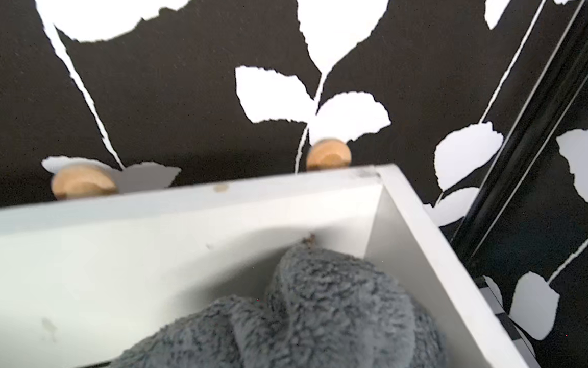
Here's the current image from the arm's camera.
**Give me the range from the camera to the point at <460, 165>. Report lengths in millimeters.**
459 millimeters

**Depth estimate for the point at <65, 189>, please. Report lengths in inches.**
5.7 inches

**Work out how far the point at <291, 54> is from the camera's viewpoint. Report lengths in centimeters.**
32.5 centimeters

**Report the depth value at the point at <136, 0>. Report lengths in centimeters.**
27.9 centimeters

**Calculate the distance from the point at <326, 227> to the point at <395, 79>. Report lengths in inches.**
10.4 inches

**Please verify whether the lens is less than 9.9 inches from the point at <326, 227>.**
yes

